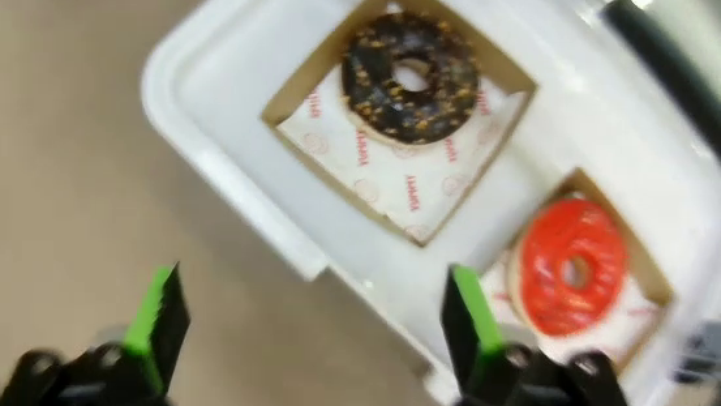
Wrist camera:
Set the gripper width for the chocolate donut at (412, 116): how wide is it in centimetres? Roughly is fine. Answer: 9 cm
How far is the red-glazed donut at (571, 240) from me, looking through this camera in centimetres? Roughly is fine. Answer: 26 cm
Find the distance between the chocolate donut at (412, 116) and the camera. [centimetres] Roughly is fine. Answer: 28 cm
